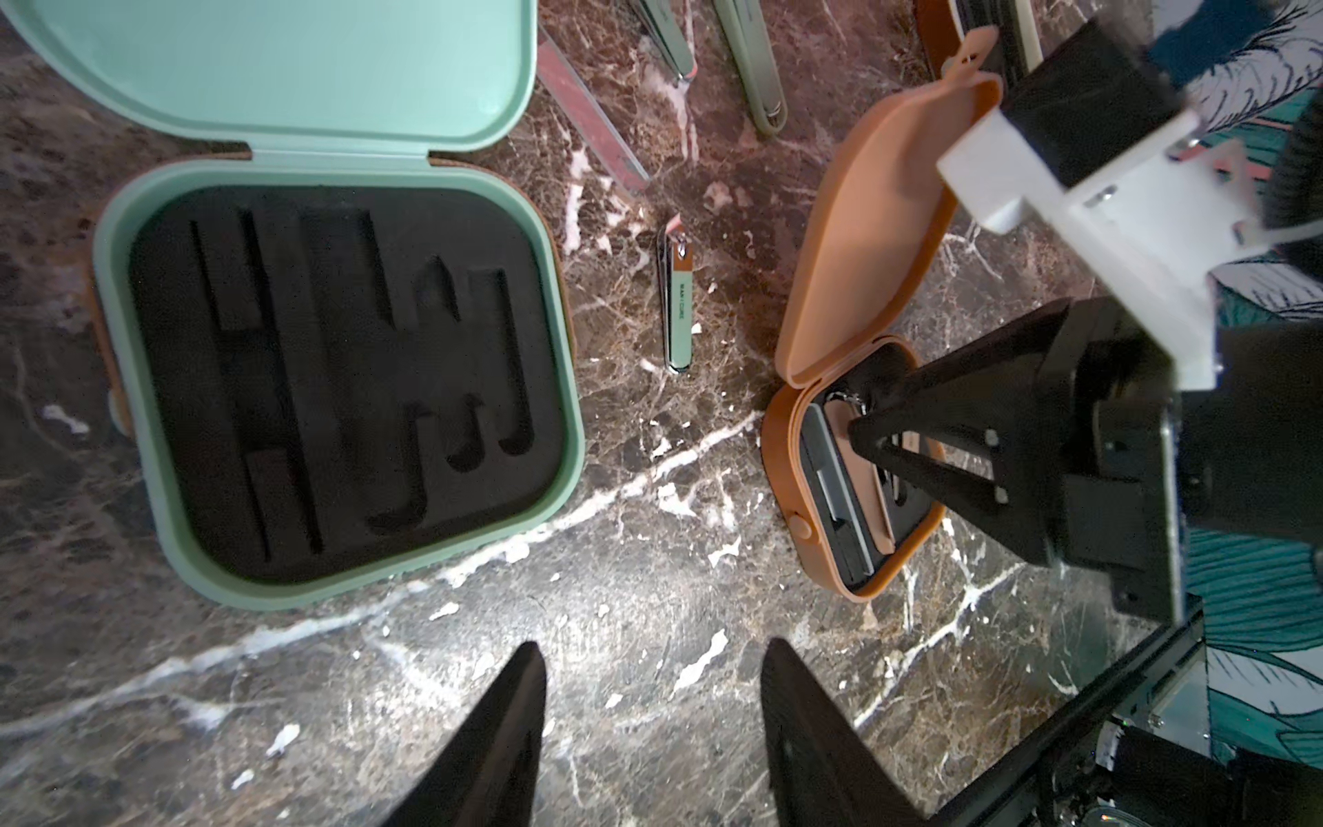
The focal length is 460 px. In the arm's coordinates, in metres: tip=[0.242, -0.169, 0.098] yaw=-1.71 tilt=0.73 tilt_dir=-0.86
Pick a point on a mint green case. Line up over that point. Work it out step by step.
Mint green case: at (346, 87)
Where the gripper would land: (531, 564)
Offset right in the image ≈ -0.059 m
Offset up in the image ≈ 0.130 m
Image right, in the arm's axes = (cos(yaw), sin(yaw)) = (cos(-1.71), sin(-1.71)) = (-0.139, -0.990)
Image up, in the arm's axes = (-sin(yaw), cos(yaw)) = (0.990, -0.139)
Move = offset right × image right + offset up × image up = -0.059 × (-0.139, -0.990) + 0.130 × (0.990, -0.139) = (0.137, 0.040) m
New position = tip + move = (0.242, -0.169) + (0.137, 0.040) = (0.379, -0.129) m
Length of the move = √(0.137² + 0.040²) = 0.143 m
Lined up to begin with (within 0.02 m)? 0.143 ≥ 0.02, so no
